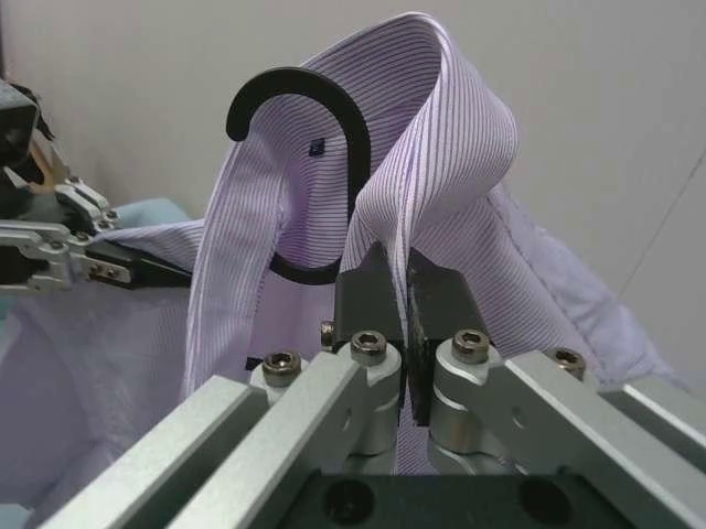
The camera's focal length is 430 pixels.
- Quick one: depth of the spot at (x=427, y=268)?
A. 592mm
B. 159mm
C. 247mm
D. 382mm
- B
